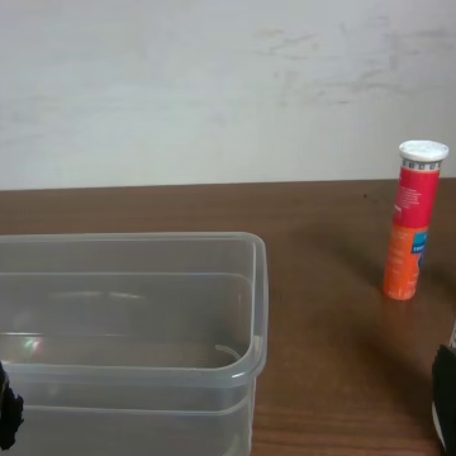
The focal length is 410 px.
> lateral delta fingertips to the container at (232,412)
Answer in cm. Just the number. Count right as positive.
1.5
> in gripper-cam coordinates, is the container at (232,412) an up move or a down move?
down
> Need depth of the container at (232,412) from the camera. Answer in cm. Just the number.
21.0
